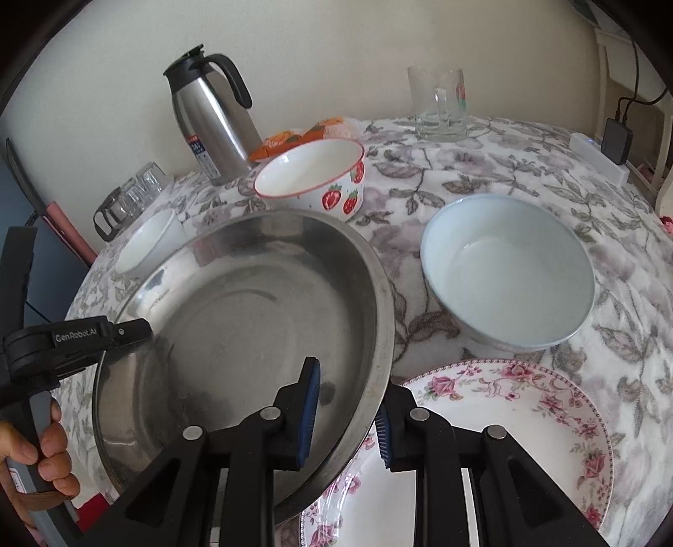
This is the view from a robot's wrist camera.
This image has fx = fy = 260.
What is the depth value of point (553,241) (cm)?
13.0 cm.
What's the camera depth reading for point (328,264) (cm)?
16.8 cm.
In this picture, how far from the camera is point (549,360) (cm)?
12.8 cm.
When you look at this photo, can you tell me which of the two, point (339,259) or point (398,90), is positioned farther away from the camera that took it?
Point (398,90).
How far does the camera sit from point (510,134) (cm)?
28.9 cm.
Length of the straight line joining point (328,264) and point (549,360) (cm)?
16.6 cm.
Please verify whether the lens is less than 2.6 cm from point (421,495). (yes/no)
No.
Q: distance between point (510,134) and point (339,259) (cm)?
38.8 cm.
